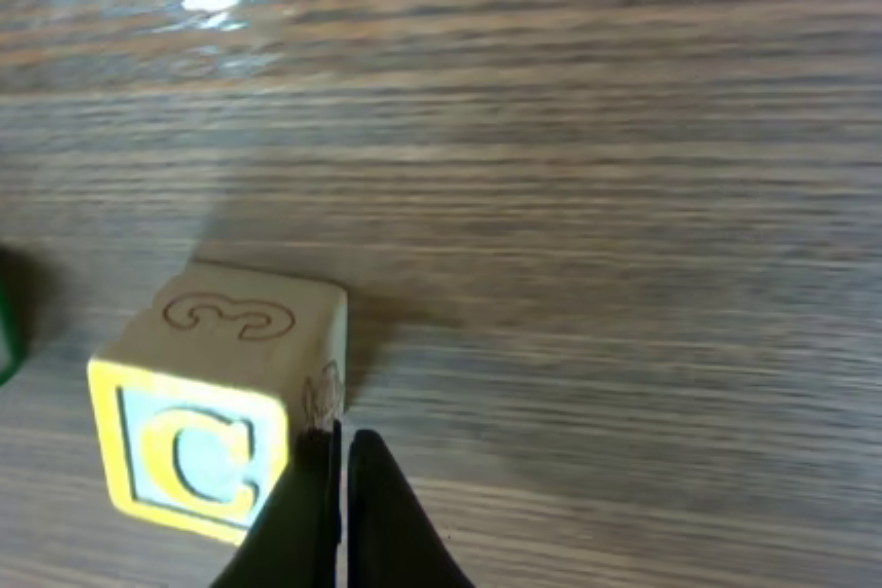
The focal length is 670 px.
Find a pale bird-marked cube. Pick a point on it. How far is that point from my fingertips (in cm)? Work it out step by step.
Where the fingertips would meet: at (341, 461), depth ≈ 9.5 cm
Pale bird-marked cube: at (218, 375), depth ≈ 8.9 cm
Ahead = object depth - fingertip depth = 8.9 - 9.5 = -0.6 cm
Right of the fingertips ≈ -1.6 cm
Down from the fingertips ≈ -1.4 cm
Straight-line distance = √(ahead² + right² + down²) = √((-0.6)² + (-1.6)² + (-1.4)²) = 2.2 cm
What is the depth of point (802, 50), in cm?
7.9
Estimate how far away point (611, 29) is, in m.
0.084
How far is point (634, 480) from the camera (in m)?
0.111
